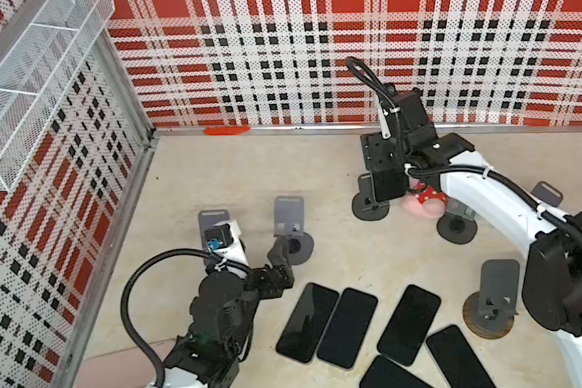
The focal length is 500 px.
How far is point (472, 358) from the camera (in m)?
0.870
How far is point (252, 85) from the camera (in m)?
1.198
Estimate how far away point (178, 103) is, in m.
1.225
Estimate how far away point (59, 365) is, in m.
0.917
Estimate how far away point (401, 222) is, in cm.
105.9
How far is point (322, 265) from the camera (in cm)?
99.8
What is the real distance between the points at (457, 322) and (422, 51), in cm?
59.4
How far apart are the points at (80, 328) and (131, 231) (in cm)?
20.9
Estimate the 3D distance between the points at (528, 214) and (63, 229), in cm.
84.4
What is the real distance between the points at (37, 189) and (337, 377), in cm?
61.7
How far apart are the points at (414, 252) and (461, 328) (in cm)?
18.3
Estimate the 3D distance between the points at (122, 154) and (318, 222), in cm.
51.7
